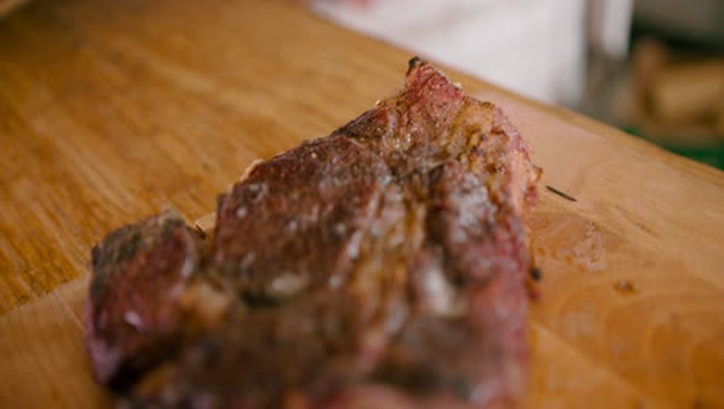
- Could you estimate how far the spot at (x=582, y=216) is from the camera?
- 37.0 cm
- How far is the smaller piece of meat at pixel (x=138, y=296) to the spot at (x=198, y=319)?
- 2.4 cm
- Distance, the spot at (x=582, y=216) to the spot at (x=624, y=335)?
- 6.5 cm
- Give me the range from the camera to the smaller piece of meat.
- 31.0 cm
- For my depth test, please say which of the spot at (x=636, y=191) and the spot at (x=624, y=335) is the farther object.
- the spot at (x=636, y=191)
